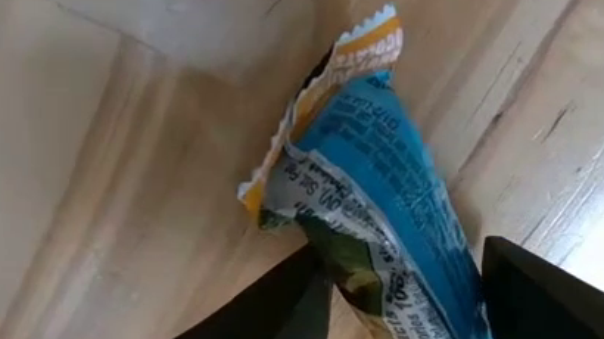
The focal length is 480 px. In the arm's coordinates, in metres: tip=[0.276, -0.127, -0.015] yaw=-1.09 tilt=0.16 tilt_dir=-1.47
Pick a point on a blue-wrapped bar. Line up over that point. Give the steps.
Blue-wrapped bar: pixel (374, 202)
Where the gripper would land: (405, 253)
Gap right in the picture ~ -0.011 m
Gap up in the picture ~ 0.025 m
Picture right, in the arm's axes = (cos(yaw), sin(yaw)) = (cos(-1.09), sin(-1.09)) = (0.462, -0.887)
Picture up, in the arm's axes = (-sin(yaw), cos(yaw)) = (0.887, 0.462)
Move = gap right * picture right + gap up * picture up = -0.011 * (0.462, -0.887) + 0.025 * (0.887, 0.462) = (0.017, 0.021) m
Goal = tip + move = (0.276, -0.127) + (0.017, 0.021) = (0.293, -0.106) m
Distance to move = sqrt(0.017**2 + 0.021**2) = 0.027 m
Lined up to begin with (within 0.02 m)? 0.027 >= 0.02, so no
